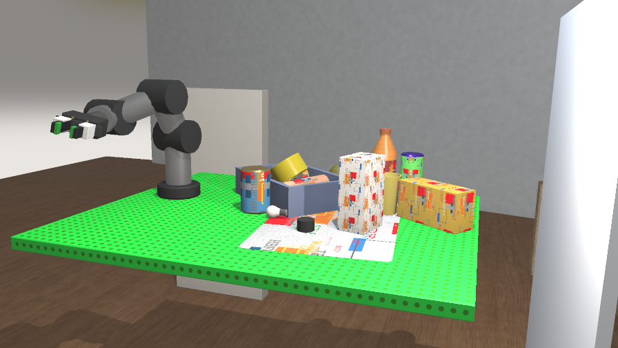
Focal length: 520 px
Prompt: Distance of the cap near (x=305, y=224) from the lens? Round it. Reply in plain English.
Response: The cap near (x=305, y=224) sits 4 ft from the camera.

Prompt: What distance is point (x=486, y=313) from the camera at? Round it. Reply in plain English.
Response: The distance between the lens and point (x=486, y=313) is 9 ft.

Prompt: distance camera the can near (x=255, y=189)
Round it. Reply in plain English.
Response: From the lens, the can near (x=255, y=189) is about 4 ft away.

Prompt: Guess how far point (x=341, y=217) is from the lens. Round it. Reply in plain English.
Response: The distance between the lens and point (x=341, y=217) is 4 ft.

